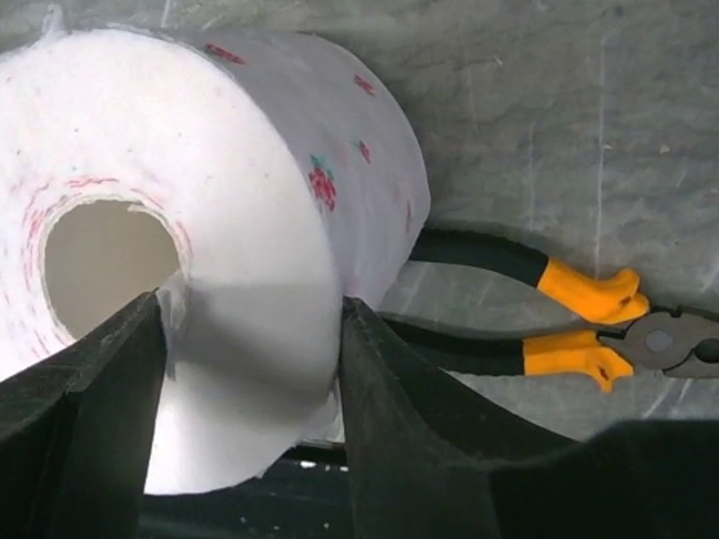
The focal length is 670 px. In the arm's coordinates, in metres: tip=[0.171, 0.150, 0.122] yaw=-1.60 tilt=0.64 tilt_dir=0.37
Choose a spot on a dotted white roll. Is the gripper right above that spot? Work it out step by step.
Dotted white roll: pixel (192, 165)
Spot straight below the gripper: (249, 306)
Gap right in the image ≈ -0.009 m
Gap up in the image ≈ 0.033 m
Image right, in the arm's axes = (cos(yaw), sin(yaw)) = (cos(-1.60), sin(-1.60)) = (-0.029, -1.000)
Image up, in the arm's axes = (-sin(yaw), cos(yaw)) = (1.000, -0.029)
Move = gap right × image right + gap up × image up = -0.009 × (-0.029, -1.000) + 0.033 × (1.000, -0.029) = (0.033, 0.008) m
Target = tip + move = (0.171, 0.150) + (0.033, 0.008) = (0.204, 0.158) m
Distance to move = √(0.033² + 0.008²) = 0.034 m
Lined up (within 0.02 m)? 0.034 ≥ 0.02, so no
